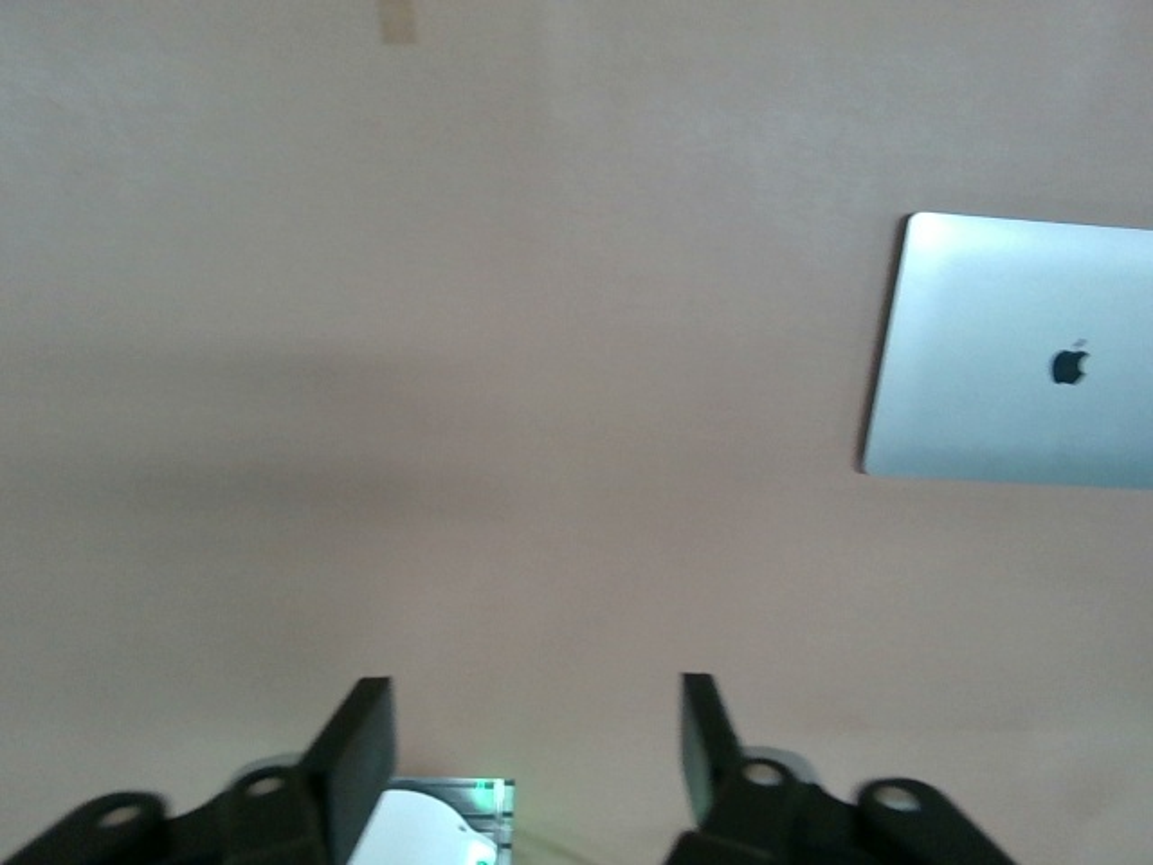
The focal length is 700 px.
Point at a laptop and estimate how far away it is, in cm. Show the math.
Position in the image: (1015, 377)
Edges: (1006, 480), (1019, 221)
Size in pixels = sqrt((1019 - 1006)**2 + (480 - 221)**2) = 259 px
Actual size ~ 21.2 cm
Depth = focal length * actual size / size in pixels = 700 * 21.2 / 259 = 57.3 cm
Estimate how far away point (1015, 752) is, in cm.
68.4
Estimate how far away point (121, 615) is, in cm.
59.7
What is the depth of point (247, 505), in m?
0.573
